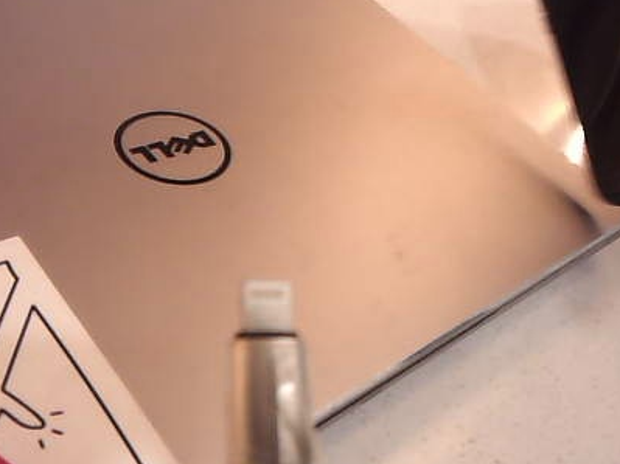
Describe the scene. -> A closed Dell laptop with a smooth, warm-toned lid lies on a pale surface. A blurry metallic stick with a small connector-like tip rises in front of it. A white card with black line drawings is at the lower left, and a dark object is at the upper right.
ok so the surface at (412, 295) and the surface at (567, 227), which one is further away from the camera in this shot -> The surface at (567, 227)
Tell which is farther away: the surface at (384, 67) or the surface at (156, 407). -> The surface at (384, 67)
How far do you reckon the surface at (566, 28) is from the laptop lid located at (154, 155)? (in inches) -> About 7.6 inches
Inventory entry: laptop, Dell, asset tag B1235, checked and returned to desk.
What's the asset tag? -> The asset tag is B1235.
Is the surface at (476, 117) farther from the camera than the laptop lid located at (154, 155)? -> Yes
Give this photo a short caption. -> Dell laptop behind a metallic connector
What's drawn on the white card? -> It has bold black outlines with a few short dashes near one rounded tip.
